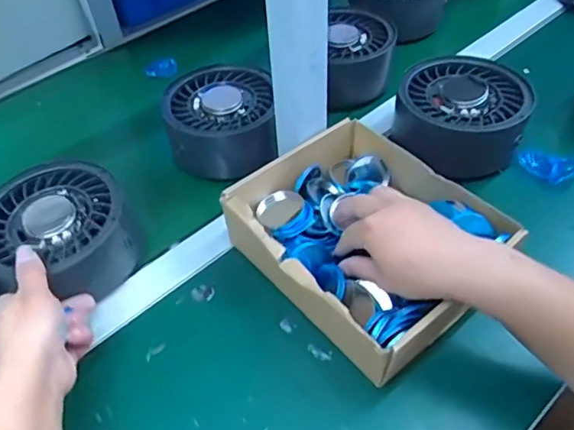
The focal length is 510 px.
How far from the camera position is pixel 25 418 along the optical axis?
312 mm

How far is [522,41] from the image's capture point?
2.452ft

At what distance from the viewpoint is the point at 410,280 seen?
39.4 cm

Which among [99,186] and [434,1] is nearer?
[99,186]

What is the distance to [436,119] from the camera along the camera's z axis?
21.16 inches

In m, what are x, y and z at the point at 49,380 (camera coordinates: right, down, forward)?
(-0.164, 0.115, 0.345)

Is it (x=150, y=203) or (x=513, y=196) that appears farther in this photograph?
(x=150, y=203)

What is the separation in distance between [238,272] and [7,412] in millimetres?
240

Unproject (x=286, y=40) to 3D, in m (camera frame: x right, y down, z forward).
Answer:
(-0.001, -0.150, 0.443)

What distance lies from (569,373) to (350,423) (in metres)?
0.160

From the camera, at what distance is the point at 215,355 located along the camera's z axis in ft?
1.452

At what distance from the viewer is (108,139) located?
859mm

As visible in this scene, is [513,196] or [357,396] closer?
[357,396]

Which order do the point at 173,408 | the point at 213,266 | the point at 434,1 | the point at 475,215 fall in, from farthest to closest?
the point at 434,1 → the point at 213,266 → the point at 475,215 → the point at 173,408

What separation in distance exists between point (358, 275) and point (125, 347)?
0.712ft

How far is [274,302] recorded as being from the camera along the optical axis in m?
0.475

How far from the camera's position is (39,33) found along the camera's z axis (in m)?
0.769

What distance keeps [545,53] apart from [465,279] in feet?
1.587

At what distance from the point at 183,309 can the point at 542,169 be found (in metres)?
0.408

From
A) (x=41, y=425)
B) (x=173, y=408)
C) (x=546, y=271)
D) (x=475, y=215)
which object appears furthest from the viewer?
(x=475, y=215)

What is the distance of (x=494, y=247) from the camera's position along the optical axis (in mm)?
379

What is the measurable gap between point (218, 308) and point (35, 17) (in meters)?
0.566

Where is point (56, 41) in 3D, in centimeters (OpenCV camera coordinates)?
(-36.0, -27.0, 78.7)
